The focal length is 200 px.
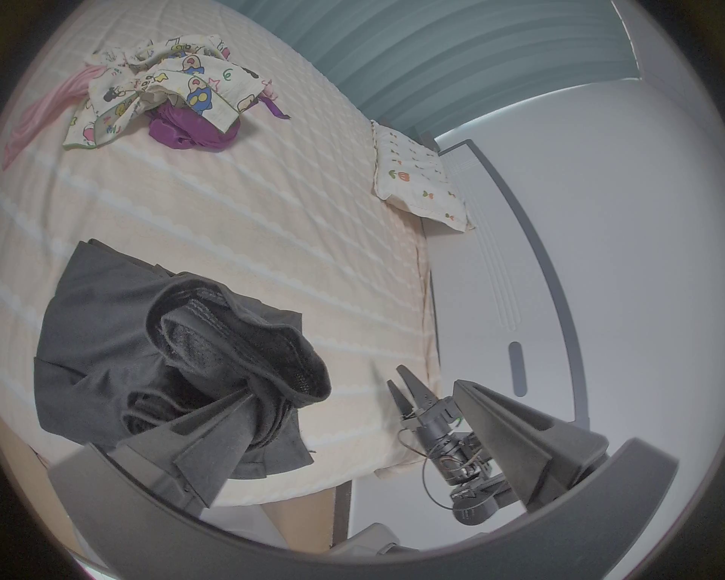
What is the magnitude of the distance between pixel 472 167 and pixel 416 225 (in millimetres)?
479

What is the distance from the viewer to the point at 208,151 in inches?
8.49

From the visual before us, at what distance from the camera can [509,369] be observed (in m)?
0.456

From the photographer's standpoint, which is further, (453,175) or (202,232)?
(453,175)

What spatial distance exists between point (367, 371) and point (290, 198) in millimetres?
364

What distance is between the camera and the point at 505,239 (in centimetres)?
60.6

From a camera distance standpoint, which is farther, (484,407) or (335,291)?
(335,291)

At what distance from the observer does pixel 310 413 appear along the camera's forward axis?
24.9 cm

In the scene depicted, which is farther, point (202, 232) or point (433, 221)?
point (433, 221)

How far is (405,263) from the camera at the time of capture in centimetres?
65.9

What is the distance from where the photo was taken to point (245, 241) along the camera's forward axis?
248mm

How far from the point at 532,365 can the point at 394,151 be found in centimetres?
94.1

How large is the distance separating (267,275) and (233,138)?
255 millimetres

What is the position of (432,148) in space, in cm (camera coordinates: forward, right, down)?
(107.2, 46.4, -92.5)

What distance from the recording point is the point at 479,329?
56.4cm

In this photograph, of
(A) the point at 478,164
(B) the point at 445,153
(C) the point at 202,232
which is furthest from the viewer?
(B) the point at 445,153

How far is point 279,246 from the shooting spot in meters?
0.292

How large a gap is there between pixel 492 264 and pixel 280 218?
26.44 inches

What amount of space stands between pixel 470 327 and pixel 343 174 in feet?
1.996

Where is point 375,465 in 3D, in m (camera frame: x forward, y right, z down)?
(0.308, 0.027, 0.346)

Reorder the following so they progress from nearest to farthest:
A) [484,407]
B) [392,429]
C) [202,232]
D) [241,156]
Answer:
[484,407]
[202,232]
[241,156]
[392,429]

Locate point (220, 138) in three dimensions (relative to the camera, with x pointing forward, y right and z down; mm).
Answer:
(211, -215, -232)

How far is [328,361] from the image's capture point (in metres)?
0.306
